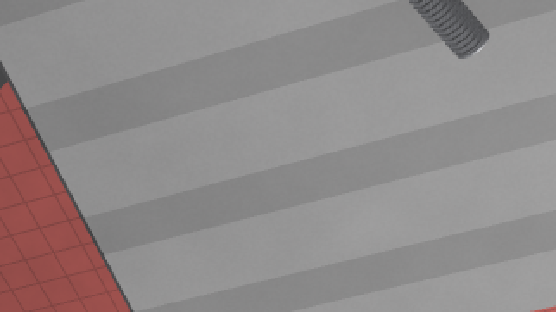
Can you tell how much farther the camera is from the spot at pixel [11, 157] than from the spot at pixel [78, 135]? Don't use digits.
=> Nine hundred sixteen millimetres.
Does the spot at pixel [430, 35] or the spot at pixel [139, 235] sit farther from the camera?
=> The spot at pixel [139, 235].
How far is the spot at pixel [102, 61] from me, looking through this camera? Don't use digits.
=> One hundred forty-seven millimetres.
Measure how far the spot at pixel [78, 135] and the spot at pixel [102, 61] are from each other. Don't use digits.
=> Nineteen millimetres.
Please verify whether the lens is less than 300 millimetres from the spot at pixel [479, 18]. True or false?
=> True.
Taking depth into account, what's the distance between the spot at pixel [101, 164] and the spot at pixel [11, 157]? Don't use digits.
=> Nine hundred eighty-one millimetres.
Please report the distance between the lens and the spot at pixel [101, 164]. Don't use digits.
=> One hundred sixty millimetres.
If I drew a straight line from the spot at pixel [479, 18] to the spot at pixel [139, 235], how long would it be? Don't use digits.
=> Ninety-two millimetres.
